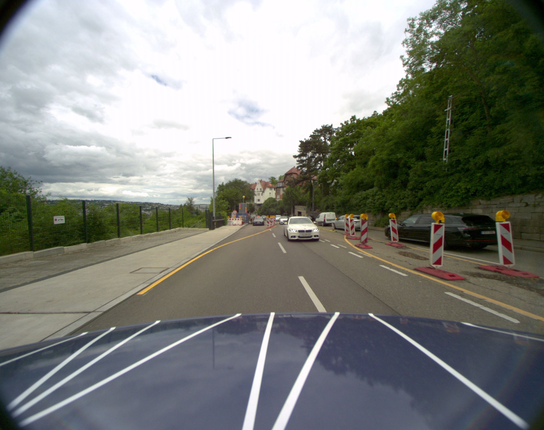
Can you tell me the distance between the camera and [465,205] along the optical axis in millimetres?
10781

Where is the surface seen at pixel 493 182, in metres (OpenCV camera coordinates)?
(10.84, -1.70, 9.38)

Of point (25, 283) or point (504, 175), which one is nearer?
point (25, 283)

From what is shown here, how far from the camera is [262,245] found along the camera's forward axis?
10.7 m

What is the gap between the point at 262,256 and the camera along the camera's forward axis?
7.81 meters

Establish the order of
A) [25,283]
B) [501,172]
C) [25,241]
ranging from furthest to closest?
1. [501,172]
2. [25,241]
3. [25,283]

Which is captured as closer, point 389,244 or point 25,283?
point 25,283

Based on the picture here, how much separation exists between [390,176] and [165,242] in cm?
1916

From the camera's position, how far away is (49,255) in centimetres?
716

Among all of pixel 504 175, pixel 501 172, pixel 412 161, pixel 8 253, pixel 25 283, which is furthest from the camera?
pixel 412 161

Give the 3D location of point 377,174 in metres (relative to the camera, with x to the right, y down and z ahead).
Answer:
(12.21, -4.97, 22.28)

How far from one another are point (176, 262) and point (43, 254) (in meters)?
4.88

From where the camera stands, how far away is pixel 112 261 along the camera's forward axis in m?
6.86

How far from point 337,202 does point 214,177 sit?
18101 millimetres

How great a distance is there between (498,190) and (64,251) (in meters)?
19.8

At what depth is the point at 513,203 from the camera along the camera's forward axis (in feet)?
28.9

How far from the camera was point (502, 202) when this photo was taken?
9.17 m

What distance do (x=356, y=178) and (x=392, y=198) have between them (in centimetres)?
640

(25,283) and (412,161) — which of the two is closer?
(25,283)

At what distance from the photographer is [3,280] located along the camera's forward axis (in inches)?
193

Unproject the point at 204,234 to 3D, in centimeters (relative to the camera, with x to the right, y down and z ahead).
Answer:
(-594, 148, 1663)

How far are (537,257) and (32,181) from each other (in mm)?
28082

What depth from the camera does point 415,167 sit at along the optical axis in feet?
46.3
